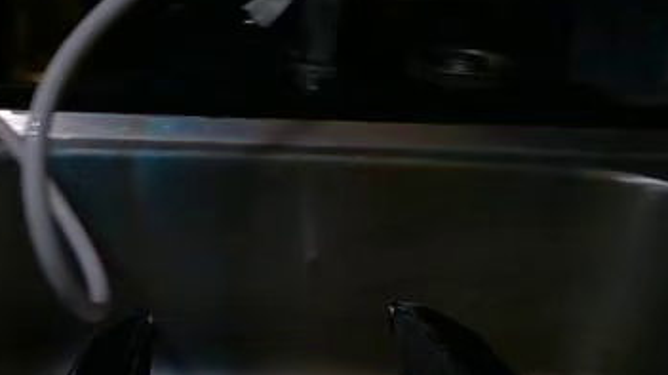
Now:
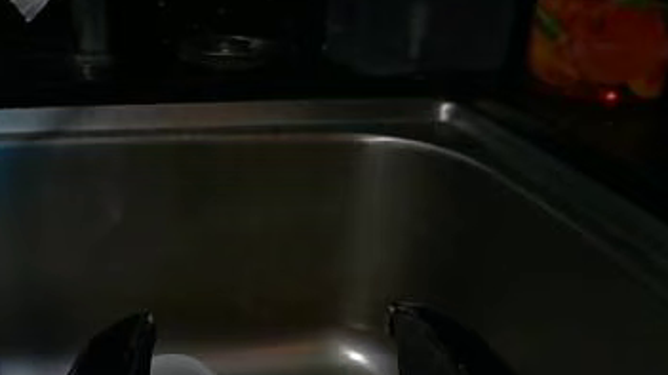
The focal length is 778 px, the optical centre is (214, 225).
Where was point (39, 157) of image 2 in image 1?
[260, 171]
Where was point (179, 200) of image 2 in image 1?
[401, 226]
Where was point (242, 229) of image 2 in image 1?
[464, 262]
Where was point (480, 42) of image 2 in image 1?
out of view
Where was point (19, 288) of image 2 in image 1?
[225, 300]
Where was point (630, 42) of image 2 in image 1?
out of view
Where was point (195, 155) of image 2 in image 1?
[423, 180]
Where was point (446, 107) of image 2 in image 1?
out of view
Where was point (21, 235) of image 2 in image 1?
[233, 248]
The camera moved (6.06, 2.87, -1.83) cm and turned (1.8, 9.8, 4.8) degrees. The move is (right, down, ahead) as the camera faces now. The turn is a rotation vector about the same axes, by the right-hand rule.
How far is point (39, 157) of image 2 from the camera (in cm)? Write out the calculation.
Match in image 1: (260, 171)
Lens distortion: small
With the camera's turn undone = (260, 171) rotated by (-1.8, -9.8, -4.8) degrees = (123, 197)
Disparity in x = 123 - 39 = 84 px
Pixels from centre = 123 - 214 = -91 px
Depth = (focal length × move right - pixels from centre × move ahead) / disparity = (778 × 6.06 - (-91) × (-1.83)) / 84 = (4714.68 - 166.53) / 84 = 4548.15 / 84 = 54.1 cm
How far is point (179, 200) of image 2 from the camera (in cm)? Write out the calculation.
Match in image 1: (401, 226)
Lens distortion: small
With the camera's turn undone = (401, 226) rotated by (-1.8, -9.8, -4.8) degrees = (265, 240)
Disparity in x = 265 - 179 = 86 px
Pixels from centre = 265 - 214 = 51 px
Depth = (focal length × move right - pixels from centre × move ahead) / disparity = (778 × 6.06 - 51 × (-1.83)) / 86 = (4714.68 - (-93.33)) / 86 = 4808.01 / 86 = 55.9 cm
